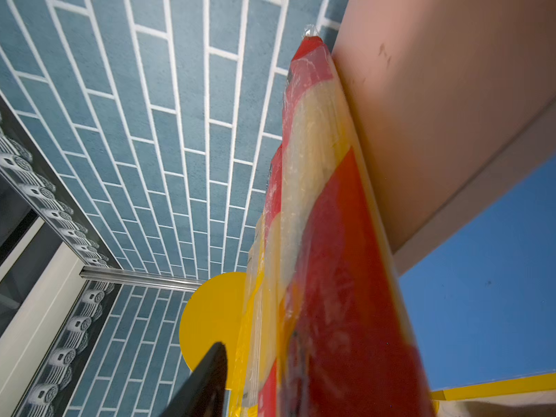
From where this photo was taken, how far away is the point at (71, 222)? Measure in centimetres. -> 58.3 centimetres
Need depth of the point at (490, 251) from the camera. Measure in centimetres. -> 29.8 centimetres
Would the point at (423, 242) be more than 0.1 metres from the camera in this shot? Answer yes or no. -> No
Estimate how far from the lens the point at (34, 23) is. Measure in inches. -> 11.1 inches
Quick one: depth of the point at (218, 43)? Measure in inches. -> 11.2 inches
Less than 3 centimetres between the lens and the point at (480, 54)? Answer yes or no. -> No
